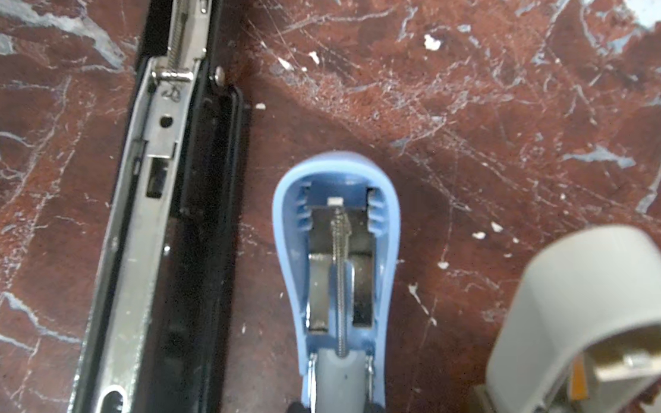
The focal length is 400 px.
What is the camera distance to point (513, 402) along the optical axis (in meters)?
0.09

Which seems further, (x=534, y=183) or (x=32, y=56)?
(x=32, y=56)

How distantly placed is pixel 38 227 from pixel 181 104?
0.07 meters

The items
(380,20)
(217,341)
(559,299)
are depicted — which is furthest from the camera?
(380,20)

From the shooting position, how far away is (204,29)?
0.401 feet

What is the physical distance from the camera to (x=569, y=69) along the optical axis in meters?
0.14

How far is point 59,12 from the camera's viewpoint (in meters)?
0.16

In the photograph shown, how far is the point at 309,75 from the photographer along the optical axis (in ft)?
0.47

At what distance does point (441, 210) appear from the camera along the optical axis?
13.1 centimetres

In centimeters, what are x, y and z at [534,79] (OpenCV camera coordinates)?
(7.0, -4.1, 13.7)

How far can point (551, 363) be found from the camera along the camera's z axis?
0.07m

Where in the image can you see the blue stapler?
(337, 265)

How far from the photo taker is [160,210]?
0.11 metres

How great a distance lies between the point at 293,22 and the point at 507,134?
0.09m

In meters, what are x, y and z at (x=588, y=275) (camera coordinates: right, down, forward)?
(0.040, 0.010, 0.063)

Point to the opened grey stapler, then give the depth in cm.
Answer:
[595,303], 6.0 cm

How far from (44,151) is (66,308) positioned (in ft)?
0.18

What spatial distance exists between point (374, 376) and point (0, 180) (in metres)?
0.14

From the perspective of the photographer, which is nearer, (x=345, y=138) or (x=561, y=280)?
(x=561, y=280)
